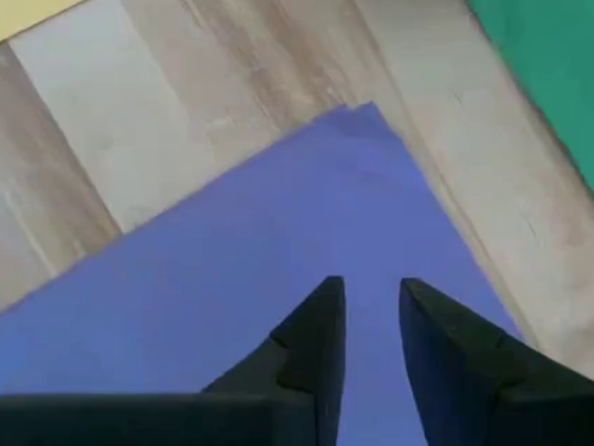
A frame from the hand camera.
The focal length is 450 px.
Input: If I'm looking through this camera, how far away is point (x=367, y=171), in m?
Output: 0.19 metres
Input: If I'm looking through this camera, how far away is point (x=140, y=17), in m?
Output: 0.20 metres
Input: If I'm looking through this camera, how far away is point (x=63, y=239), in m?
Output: 0.19 metres
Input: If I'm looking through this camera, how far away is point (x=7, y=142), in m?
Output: 0.19 metres
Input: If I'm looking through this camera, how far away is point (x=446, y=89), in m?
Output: 0.20 metres
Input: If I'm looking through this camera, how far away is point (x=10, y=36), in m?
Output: 0.20 metres
